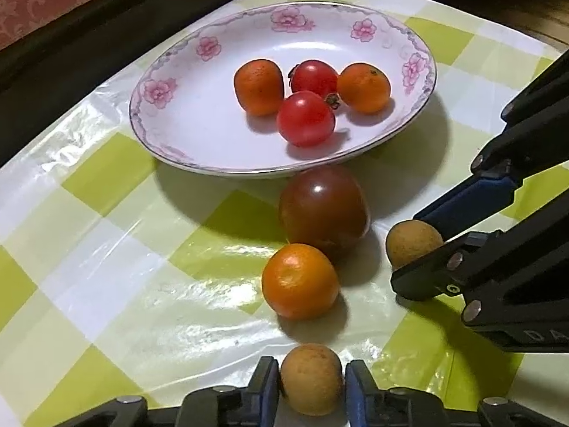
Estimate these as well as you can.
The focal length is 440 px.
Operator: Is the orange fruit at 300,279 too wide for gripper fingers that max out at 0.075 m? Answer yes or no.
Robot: No.
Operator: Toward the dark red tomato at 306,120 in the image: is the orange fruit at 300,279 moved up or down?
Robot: Up.
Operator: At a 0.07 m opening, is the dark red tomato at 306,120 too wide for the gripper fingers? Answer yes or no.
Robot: No.
